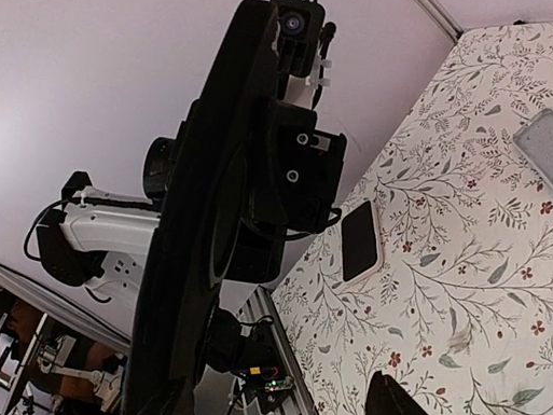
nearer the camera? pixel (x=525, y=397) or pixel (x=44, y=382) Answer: Pixel (x=525, y=397).
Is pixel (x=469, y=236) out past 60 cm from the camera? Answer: No.
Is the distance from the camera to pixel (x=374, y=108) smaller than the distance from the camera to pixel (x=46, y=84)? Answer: No.
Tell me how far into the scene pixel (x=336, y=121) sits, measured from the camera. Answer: About 73.1 cm.
